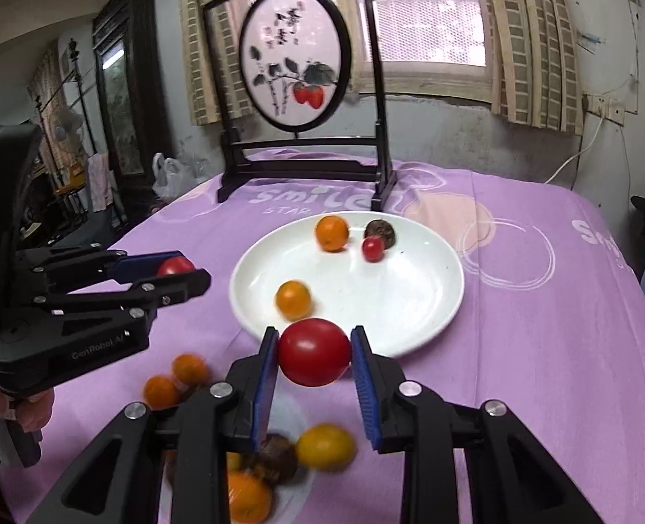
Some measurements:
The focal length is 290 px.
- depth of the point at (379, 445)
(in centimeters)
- Looks like 6.5 cm.
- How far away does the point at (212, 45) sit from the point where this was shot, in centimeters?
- Its depth is about 44.0 cm.
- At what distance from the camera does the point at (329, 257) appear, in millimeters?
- The point at (329, 257) sits about 370 mm away.
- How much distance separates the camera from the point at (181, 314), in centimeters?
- The camera is 31.5 cm from the point at (181, 314).
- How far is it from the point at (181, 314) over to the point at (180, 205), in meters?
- 0.334 m
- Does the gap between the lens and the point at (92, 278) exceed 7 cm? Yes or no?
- Yes.
